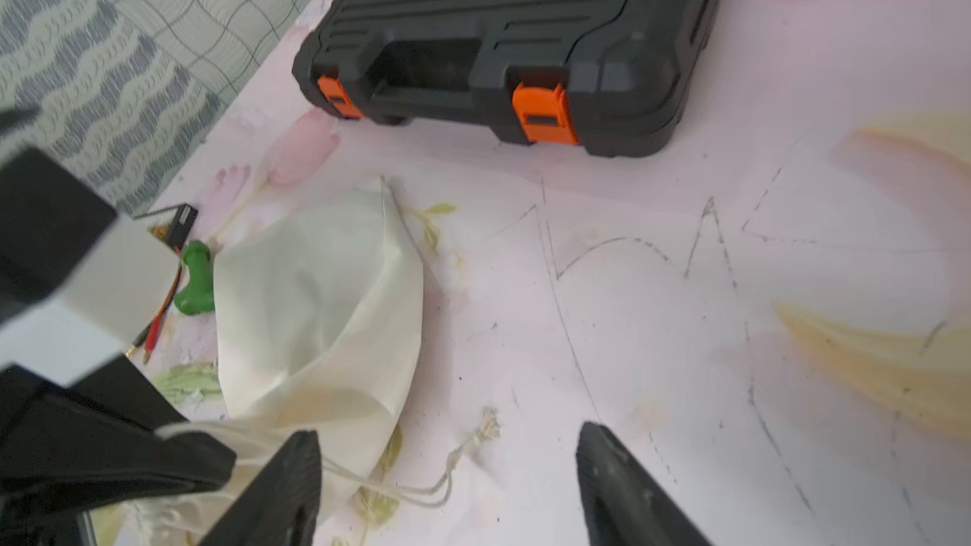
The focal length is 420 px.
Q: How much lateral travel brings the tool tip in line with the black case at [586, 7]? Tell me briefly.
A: Measured left/right from the fingertips, the black case at [586, 7] sits 8.7 centimetres right.
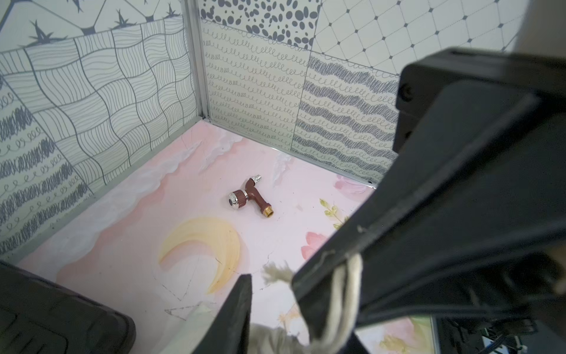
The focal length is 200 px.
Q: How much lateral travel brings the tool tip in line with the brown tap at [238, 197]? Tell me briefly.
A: Measured left/right from the fingertips, the brown tap at [238, 197] sits 9.1 centimetres left.
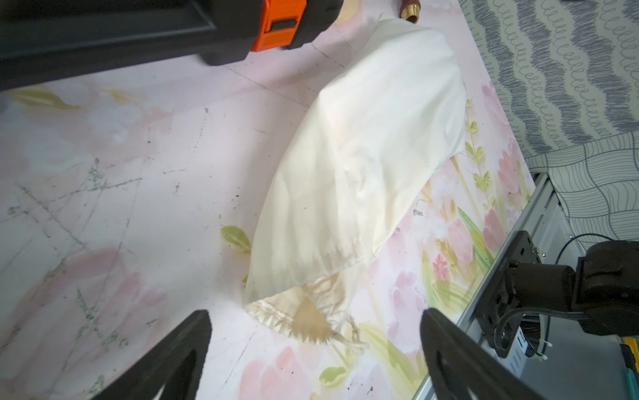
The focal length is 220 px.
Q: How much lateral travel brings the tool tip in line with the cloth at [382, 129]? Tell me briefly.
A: Measured left/right from the fingertips, the cloth at [382, 129] sits 5.8 centimetres right.
